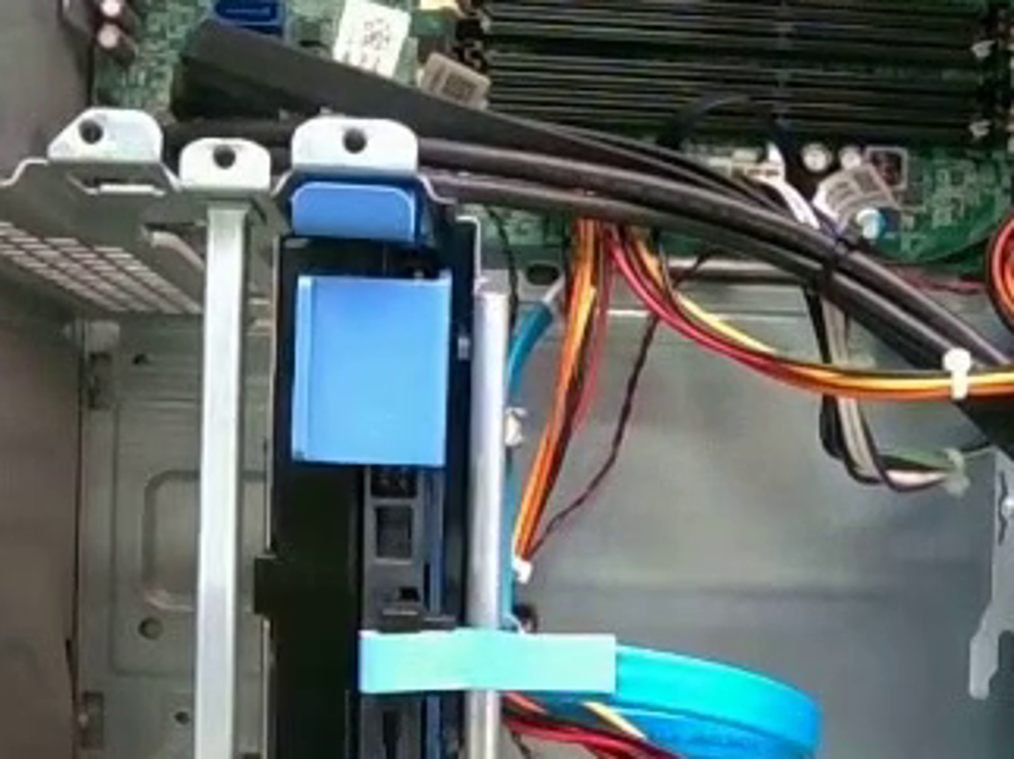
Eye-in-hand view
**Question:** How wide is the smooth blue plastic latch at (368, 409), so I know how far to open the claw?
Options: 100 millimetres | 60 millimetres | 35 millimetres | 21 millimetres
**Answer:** 21 millimetres

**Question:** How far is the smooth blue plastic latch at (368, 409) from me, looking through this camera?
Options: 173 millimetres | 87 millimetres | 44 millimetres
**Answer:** 173 millimetres

